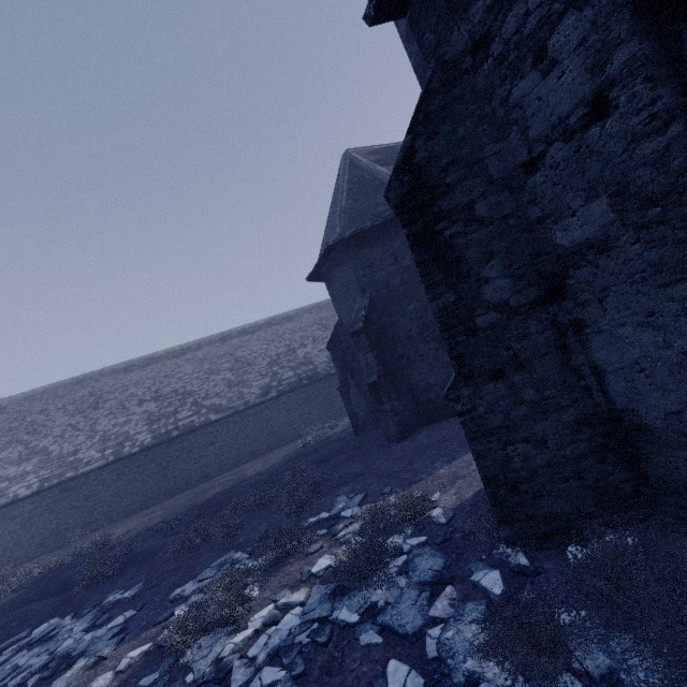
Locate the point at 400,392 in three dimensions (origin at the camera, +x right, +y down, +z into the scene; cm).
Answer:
(201, 171, 1202)

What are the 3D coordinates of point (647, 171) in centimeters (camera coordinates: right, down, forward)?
(268, -152, 303)

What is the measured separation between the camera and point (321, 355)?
24203mm

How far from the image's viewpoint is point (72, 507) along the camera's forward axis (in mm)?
17125

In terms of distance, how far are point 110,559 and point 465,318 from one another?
1272 cm

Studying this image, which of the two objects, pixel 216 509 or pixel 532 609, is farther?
pixel 216 509

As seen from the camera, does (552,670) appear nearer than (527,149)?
Yes

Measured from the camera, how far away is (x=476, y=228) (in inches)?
170

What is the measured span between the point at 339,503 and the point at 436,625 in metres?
4.42

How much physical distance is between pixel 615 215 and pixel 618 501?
10.5 feet

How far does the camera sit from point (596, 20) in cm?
301

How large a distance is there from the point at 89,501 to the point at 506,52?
22.9m

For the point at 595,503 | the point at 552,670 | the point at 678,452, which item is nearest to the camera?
the point at 552,670

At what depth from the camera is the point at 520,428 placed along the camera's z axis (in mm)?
4309

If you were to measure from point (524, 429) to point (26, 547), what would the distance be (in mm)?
22738

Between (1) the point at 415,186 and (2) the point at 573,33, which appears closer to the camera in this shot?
(2) the point at 573,33

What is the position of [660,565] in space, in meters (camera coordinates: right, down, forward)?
(2.90, 2.03, 3.14)

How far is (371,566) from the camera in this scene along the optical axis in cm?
466

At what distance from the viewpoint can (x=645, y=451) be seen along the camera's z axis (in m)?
3.79

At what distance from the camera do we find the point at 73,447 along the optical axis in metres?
18.7

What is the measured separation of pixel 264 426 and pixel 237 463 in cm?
250

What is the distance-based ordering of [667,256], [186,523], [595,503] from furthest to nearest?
[186,523]
[595,503]
[667,256]

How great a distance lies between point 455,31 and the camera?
4184 mm
